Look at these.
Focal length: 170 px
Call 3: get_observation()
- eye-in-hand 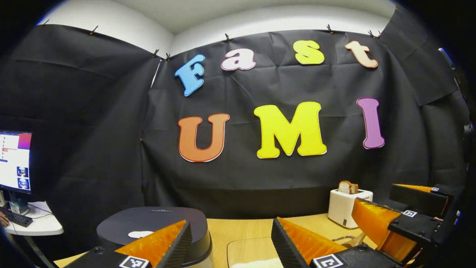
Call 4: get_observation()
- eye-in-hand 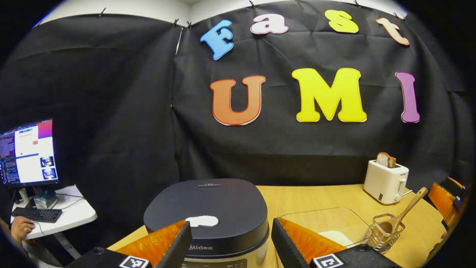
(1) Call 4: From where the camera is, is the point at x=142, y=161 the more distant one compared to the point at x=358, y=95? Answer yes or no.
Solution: Yes
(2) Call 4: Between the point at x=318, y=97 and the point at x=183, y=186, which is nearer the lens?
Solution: The point at x=183, y=186
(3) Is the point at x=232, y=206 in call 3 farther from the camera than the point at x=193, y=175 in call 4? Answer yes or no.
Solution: No
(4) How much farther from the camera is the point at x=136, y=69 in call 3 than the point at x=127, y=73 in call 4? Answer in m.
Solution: 0.209 m
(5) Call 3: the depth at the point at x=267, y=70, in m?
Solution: 0.856 m
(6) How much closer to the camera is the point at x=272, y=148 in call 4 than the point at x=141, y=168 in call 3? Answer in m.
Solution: 0.162 m
